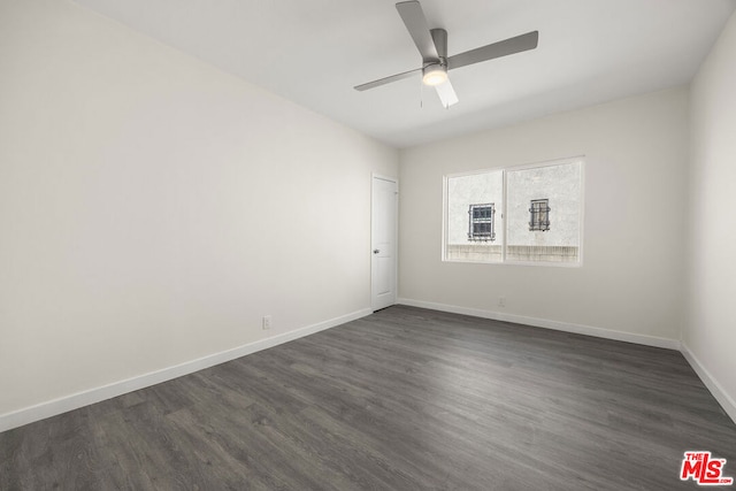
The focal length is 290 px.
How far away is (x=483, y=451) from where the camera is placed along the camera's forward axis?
1628mm

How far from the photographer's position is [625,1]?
198 cm

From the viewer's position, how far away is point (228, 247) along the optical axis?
9.51 feet

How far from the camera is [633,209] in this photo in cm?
334

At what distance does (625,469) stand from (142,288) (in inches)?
131

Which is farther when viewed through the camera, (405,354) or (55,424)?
(405,354)

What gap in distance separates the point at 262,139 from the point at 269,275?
148 cm

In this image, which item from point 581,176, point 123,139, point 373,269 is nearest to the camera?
point 123,139

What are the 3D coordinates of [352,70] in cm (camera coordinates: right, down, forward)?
(-15, -167, 280)

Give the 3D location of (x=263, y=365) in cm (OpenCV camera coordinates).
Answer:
(-99, 114, 278)

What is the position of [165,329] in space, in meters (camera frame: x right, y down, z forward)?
(-1.72, 0.71, 2.48)

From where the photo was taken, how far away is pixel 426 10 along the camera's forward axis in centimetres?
205

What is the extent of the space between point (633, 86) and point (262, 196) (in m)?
4.11

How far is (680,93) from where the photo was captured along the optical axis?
3088mm

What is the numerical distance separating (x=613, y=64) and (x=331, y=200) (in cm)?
323

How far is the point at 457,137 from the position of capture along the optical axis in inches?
183

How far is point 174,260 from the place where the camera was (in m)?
2.52

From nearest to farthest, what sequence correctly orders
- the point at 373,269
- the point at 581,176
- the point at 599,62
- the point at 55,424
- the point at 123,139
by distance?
the point at 55,424 < the point at 123,139 < the point at 599,62 < the point at 581,176 < the point at 373,269

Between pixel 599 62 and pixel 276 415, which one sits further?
pixel 599 62

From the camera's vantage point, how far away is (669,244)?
317 centimetres

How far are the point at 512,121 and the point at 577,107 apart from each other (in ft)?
2.39

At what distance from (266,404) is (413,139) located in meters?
4.18

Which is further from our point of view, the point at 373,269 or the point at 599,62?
the point at 373,269
